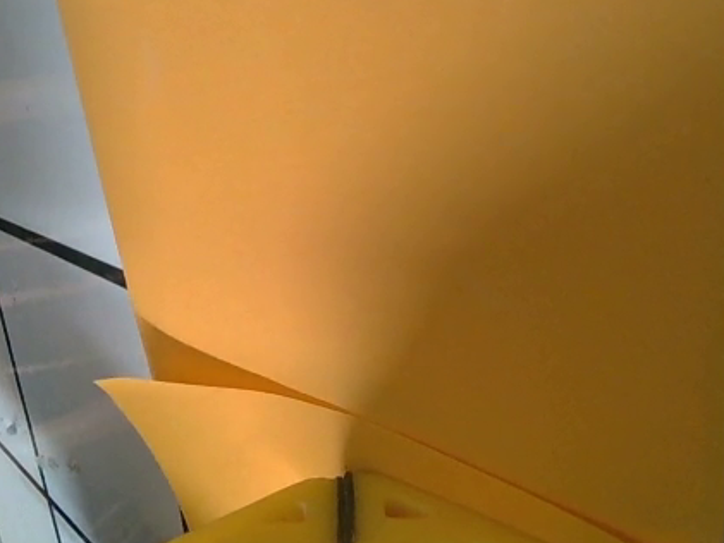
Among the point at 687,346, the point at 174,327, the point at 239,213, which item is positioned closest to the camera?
the point at 687,346

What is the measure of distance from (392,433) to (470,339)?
2.0 cm

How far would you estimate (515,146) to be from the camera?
0.063m

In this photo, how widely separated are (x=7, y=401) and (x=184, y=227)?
0.161 meters

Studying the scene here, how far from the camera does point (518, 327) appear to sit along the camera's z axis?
0.225 feet

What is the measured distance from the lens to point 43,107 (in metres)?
0.135

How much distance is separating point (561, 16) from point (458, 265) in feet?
0.087

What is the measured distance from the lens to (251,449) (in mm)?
113

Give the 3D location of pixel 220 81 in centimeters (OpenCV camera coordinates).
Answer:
(-1.9, -2.6, 9.1)

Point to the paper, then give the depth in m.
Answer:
[437,153], 0.069 m

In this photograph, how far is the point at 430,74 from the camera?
0.067 meters

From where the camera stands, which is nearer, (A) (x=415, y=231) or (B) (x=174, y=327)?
(A) (x=415, y=231)

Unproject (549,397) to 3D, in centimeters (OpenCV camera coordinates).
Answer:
(1.9, 1.3, 6.8)

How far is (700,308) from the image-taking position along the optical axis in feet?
0.182

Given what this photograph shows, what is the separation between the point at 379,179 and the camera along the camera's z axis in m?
0.076

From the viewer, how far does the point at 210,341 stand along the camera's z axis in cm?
11.4

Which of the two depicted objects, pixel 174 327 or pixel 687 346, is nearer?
pixel 687 346

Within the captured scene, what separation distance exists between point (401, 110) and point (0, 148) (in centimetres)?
12.9
